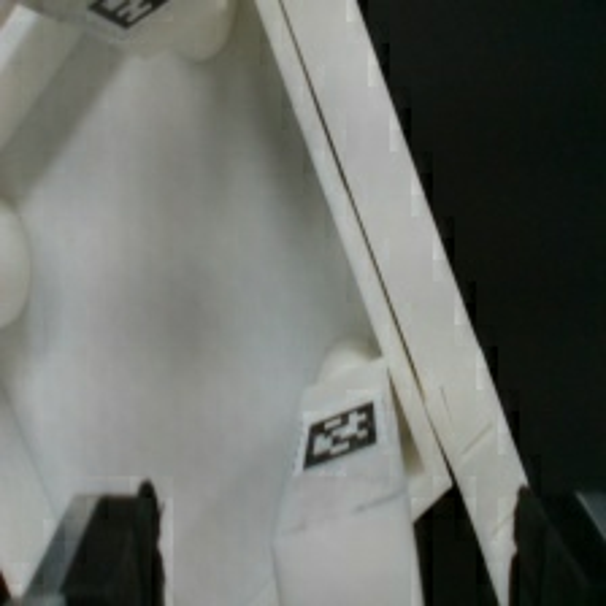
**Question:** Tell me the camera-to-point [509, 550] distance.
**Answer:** 15.3 cm

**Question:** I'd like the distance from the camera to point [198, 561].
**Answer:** 19.5 cm

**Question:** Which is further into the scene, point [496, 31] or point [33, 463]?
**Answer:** Point [33, 463]

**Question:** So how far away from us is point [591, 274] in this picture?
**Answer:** 16.7 cm

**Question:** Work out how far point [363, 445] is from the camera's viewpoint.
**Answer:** 11.1 cm

